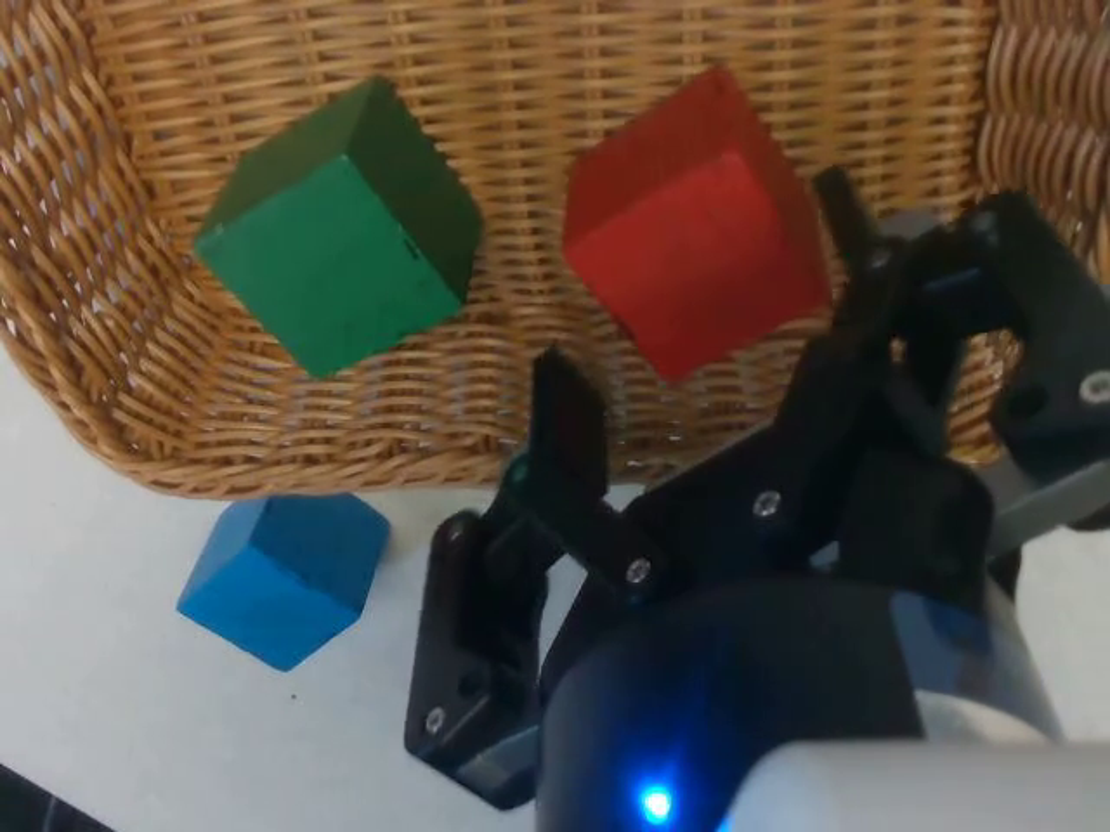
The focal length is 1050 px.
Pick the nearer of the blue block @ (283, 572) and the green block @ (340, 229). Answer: It looks like the green block is nearer.
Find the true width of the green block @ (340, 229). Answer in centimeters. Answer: Best guess: 6.8 cm.
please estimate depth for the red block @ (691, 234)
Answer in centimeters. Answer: That's 25.0 cm.
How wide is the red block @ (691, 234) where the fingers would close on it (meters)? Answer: Roughly 0.063 m.
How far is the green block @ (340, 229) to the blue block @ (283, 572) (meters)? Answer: About 0.150 m.
